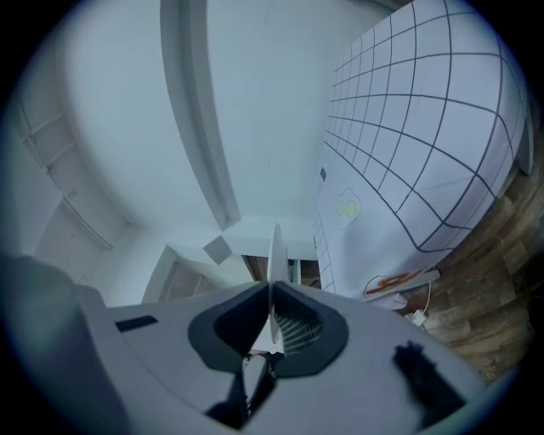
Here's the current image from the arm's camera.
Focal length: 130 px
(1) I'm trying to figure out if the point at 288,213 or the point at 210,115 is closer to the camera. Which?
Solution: the point at 210,115
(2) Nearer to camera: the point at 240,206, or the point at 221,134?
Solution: the point at 221,134
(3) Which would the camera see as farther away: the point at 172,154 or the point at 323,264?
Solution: the point at 172,154
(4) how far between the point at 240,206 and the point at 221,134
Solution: 0.568 m
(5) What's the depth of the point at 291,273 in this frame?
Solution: 1.500 m
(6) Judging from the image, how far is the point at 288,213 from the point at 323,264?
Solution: 0.635 m
